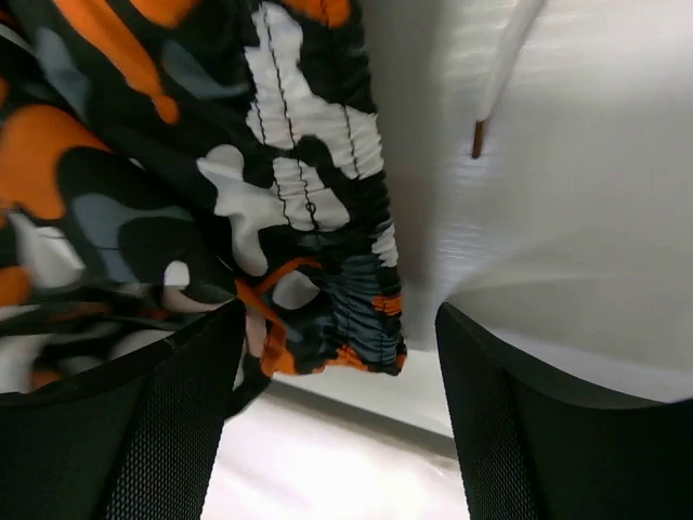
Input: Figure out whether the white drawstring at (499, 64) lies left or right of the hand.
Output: Right
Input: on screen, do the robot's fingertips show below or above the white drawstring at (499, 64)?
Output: Below
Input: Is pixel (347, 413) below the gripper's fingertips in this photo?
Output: Yes
